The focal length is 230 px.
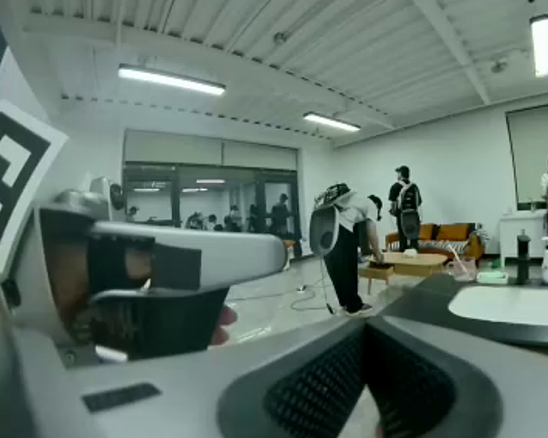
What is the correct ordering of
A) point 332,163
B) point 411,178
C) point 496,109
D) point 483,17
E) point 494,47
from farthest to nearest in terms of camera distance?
point 332,163 → point 411,178 → point 496,109 → point 494,47 → point 483,17

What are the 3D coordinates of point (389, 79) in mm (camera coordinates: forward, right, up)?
(2661, 1485, 1989)

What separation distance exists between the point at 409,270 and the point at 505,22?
286.1 cm

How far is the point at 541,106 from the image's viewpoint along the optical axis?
1.789m

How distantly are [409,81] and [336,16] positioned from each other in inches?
64.46

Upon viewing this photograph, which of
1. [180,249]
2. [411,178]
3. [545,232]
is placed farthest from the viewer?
[411,178]

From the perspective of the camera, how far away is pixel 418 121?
11.792 ft

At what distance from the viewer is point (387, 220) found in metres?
4.565

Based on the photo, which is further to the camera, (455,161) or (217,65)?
(455,161)

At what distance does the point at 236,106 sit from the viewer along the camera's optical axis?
384.7 cm

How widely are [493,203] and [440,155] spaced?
1346 mm

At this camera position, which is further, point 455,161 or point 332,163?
point 332,163

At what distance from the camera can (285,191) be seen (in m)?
5.417

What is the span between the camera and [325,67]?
258.2cm

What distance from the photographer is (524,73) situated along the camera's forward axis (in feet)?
5.331

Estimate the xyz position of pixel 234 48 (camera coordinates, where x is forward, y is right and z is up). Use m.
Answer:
(2.358, -0.563, 1.849)

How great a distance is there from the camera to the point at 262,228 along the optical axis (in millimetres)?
5260

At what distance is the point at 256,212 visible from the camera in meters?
5.166

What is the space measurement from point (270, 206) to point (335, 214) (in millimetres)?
3257

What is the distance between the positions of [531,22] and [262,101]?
3.681m

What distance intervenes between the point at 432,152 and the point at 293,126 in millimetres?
2968

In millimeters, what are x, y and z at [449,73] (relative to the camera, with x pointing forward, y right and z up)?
(2180, 2211, 2023)

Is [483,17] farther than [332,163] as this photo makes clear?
No
